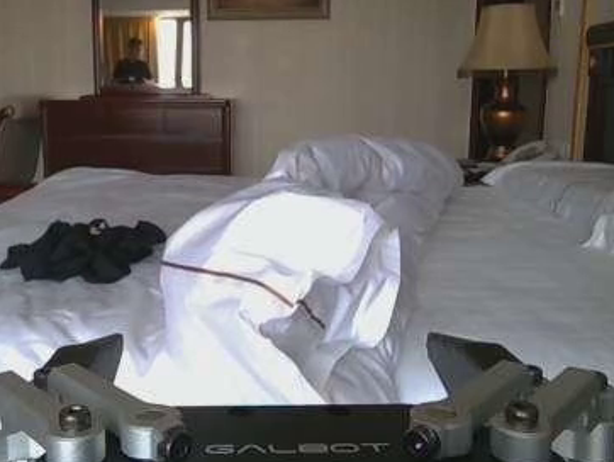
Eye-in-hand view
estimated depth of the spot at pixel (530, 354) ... 997 millimetres
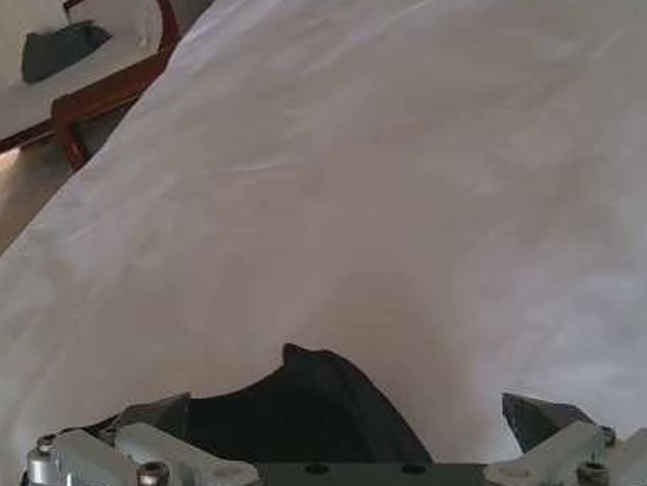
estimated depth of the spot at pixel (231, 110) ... 735 millimetres
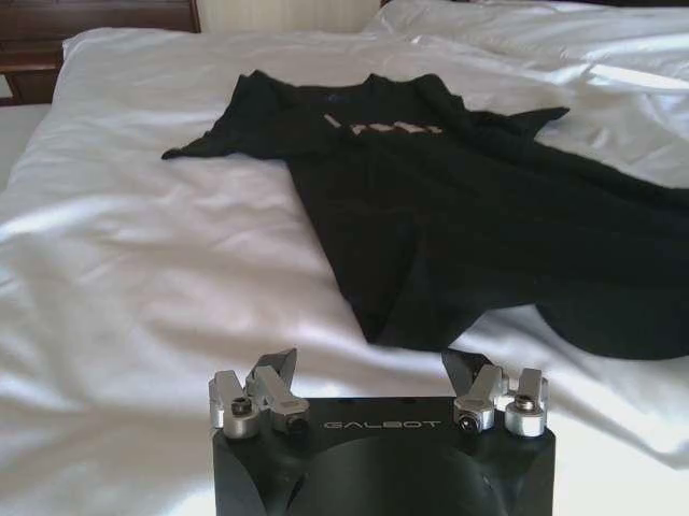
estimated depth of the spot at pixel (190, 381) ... 221 millimetres
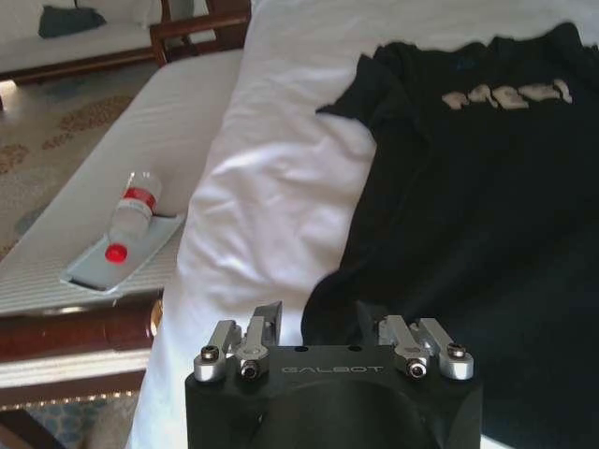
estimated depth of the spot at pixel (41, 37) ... 3062 millimetres
